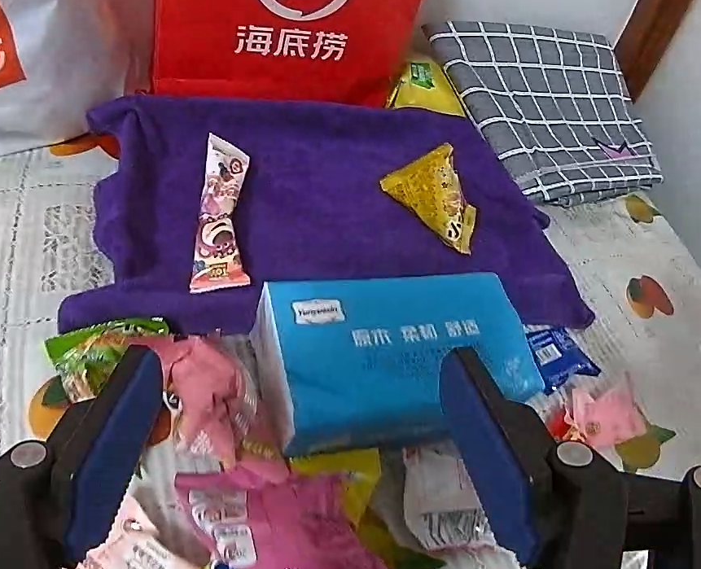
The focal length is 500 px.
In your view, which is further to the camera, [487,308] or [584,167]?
[584,167]

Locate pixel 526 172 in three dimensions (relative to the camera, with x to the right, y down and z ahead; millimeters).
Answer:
(173, -104, 459)

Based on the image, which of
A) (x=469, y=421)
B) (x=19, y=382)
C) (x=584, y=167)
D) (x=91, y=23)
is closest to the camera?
(x=469, y=421)

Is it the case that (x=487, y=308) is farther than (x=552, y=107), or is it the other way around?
(x=552, y=107)

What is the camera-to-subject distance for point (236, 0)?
334 millimetres

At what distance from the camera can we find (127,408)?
0.091 m

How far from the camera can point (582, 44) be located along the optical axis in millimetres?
584

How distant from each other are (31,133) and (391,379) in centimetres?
33.3

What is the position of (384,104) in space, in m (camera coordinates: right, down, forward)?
(0.036, -0.177, 0.474)

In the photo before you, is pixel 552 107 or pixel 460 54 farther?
pixel 552 107

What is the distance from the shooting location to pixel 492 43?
51.9 cm

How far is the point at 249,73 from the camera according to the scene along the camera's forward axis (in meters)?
0.396

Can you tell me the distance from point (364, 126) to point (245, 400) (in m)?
0.306

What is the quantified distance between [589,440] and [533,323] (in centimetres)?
10.8

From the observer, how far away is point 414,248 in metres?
0.394

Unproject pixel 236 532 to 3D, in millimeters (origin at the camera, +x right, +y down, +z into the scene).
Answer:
(-46, 107, 192)

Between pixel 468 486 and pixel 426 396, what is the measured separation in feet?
0.216

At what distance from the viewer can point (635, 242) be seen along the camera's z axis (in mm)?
511

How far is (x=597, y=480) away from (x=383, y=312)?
0.669 ft

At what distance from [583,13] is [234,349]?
655 millimetres

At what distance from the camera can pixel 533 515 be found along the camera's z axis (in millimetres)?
71

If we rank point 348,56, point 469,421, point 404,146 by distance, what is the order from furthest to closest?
point 404,146
point 348,56
point 469,421

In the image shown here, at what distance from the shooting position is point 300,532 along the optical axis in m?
0.196
